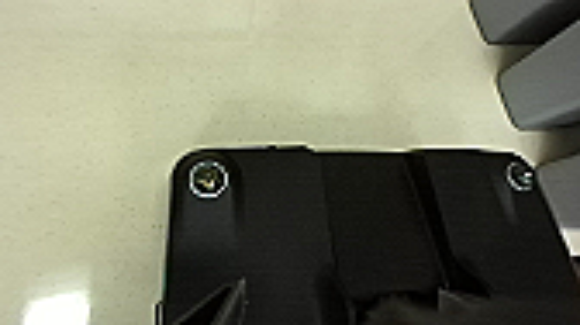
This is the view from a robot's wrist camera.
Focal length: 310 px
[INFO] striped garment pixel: Not in this picture.
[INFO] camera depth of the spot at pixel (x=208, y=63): 830 mm.
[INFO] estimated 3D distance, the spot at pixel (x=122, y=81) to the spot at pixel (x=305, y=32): 517 mm.
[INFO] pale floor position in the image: (x=129, y=105)
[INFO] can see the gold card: N.
